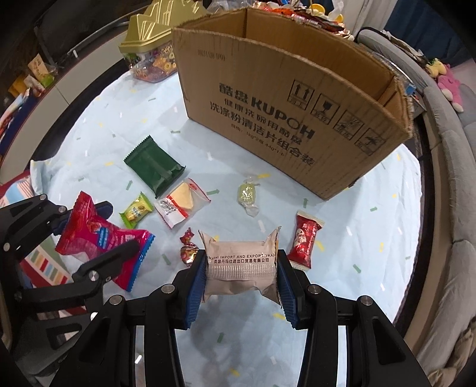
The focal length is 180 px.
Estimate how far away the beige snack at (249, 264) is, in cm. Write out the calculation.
True size ≈ 4.0 cm
Edge pixels: (208, 264), (276, 265)
Apparent size = √((276 − 208)² + (265 − 264)²) = 68 px
Depth = focal length × true size / apparent size = 180 × 4.0 / 68 = 10.6 cm
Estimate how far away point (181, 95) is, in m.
0.268
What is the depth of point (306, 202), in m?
0.220
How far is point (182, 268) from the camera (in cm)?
19.0
